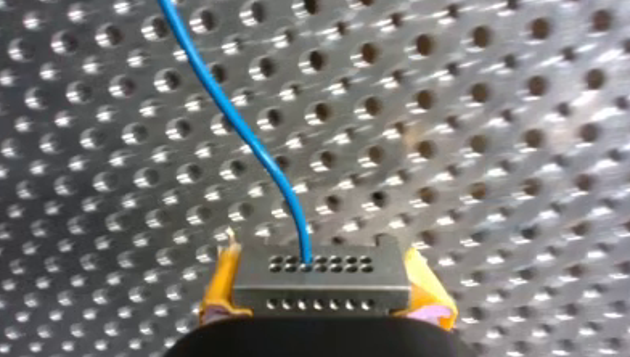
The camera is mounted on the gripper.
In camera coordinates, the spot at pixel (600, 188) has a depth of 19.2 cm.
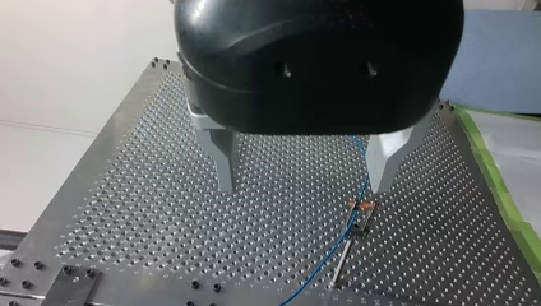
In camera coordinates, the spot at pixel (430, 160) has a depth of 84.7 cm.
